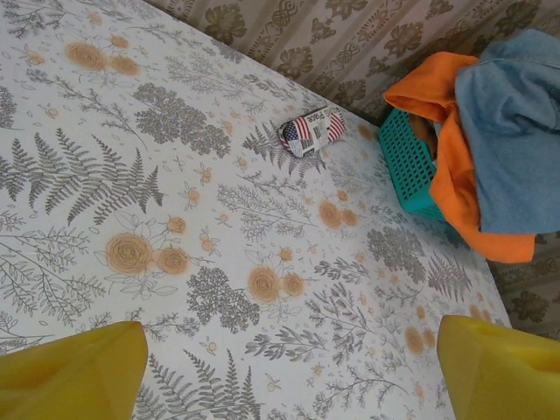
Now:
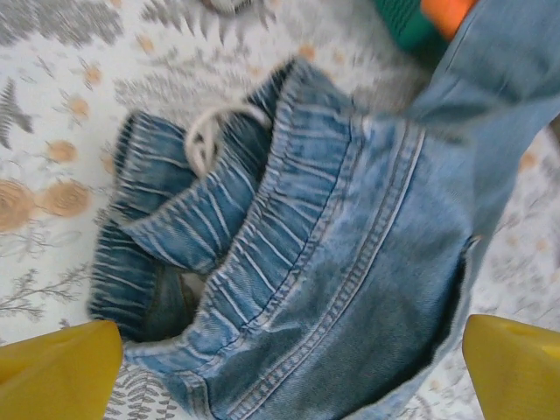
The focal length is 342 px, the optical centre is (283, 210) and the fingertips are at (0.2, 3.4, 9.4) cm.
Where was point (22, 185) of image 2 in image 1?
[147, 242]
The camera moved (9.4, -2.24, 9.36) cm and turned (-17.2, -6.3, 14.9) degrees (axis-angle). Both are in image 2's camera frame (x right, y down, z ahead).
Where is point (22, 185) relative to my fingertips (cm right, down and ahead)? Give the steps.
Same point in image 1: (147, 242)
Lens distortion: small
Corrected for the turn = (147, 242) rotated by (17.2, 6.3, -14.9) degrees = (188, 168)
Parallax in x = 188 - 22 = 166 px
Pixels from centre = 188 - 283 = -95 px
Depth = (focal length * move right - pixels from centre * move ahead) / parallax = (342 * 9.4 - (-95) * 9.36) / 166 = (3214.8 - (-889.2)) / 166 = 4104 / 166 = 24.7 cm
Right of the camera ~ -19.1 cm
Down from the camera ~ -1.8 cm
Offset = (right, down, depth) - fingertips = (-19.1, -1.8, 24.7) - (0.2, 3.4, 9.4) = (-19.3, -5.2, 15.3) cm
Would closing now pinch that exact spot? no
